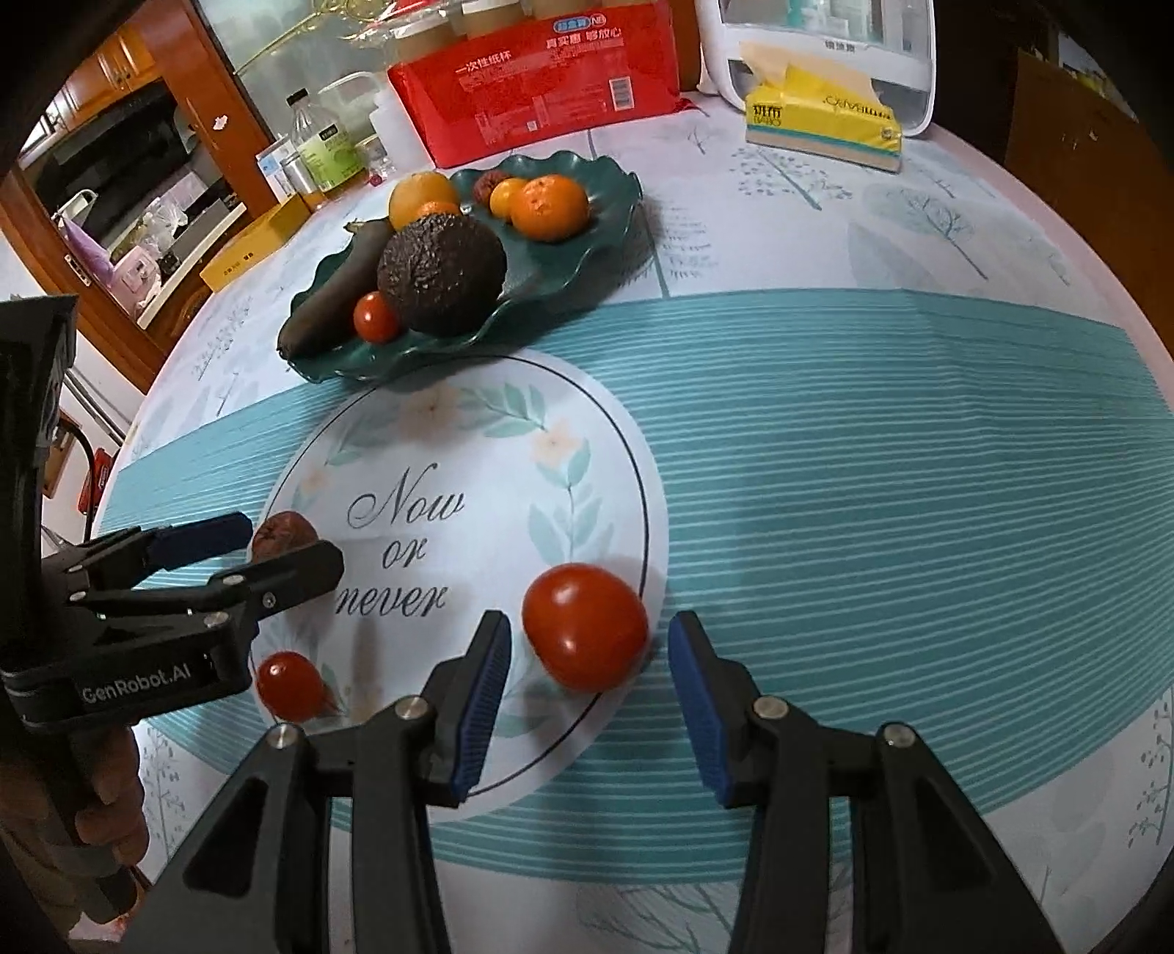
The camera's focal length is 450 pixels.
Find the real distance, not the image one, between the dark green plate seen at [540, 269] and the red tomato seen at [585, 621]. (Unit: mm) 188mm
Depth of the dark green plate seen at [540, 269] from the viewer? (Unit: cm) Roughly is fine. 21cm
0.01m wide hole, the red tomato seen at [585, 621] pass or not No
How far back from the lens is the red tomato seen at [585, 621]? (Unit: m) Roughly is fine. 0.11m
